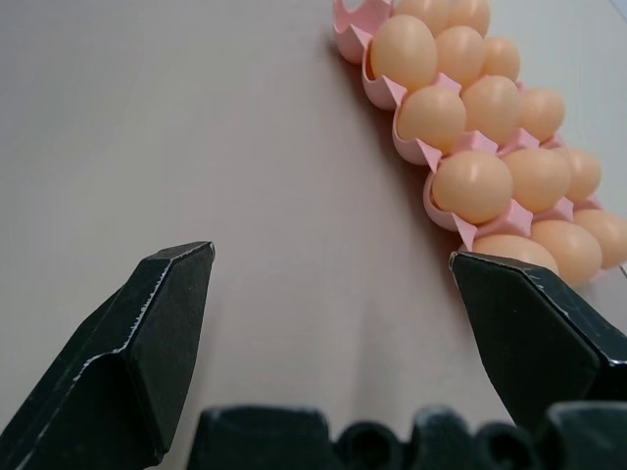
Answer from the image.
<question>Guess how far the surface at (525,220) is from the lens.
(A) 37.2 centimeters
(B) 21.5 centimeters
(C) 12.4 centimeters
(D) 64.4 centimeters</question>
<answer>B</answer>
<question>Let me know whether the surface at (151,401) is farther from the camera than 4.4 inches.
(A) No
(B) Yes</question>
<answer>A</answer>
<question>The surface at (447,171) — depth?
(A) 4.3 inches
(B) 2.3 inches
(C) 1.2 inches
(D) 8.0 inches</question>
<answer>D</answer>
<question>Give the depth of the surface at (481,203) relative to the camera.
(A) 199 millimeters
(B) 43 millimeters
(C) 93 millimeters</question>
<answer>A</answer>
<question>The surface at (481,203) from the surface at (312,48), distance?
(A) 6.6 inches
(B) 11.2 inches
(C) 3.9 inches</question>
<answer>A</answer>
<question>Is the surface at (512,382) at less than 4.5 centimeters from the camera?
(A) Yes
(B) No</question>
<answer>B</answer>
